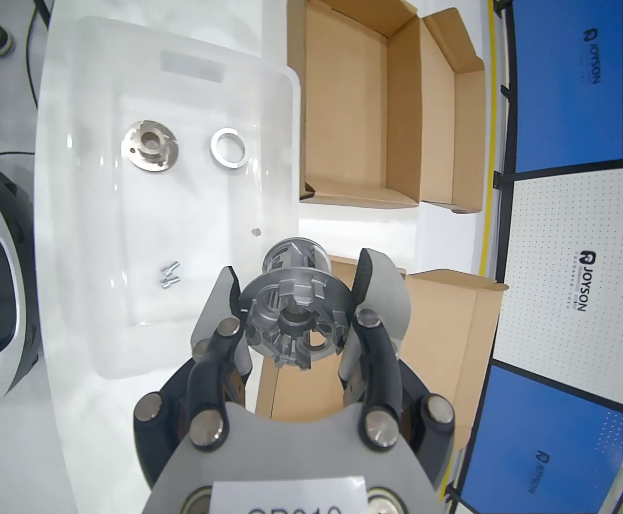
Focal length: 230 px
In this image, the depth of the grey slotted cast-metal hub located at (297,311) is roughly 11.3 centimeters.
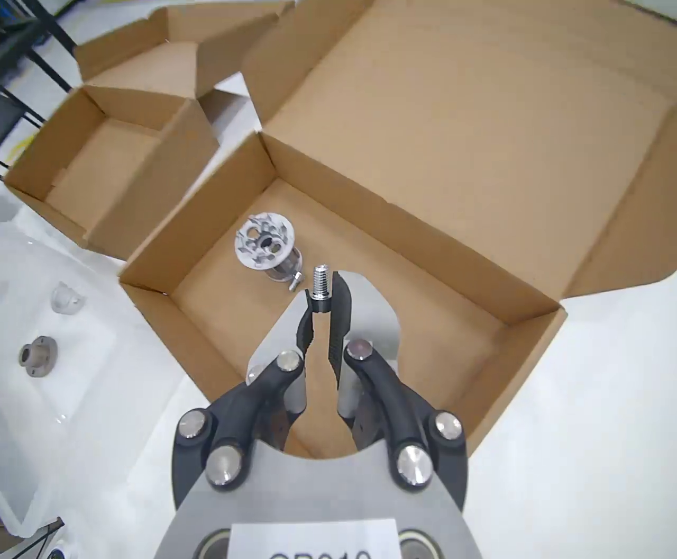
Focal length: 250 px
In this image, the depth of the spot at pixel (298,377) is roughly 8.2 centimeters.
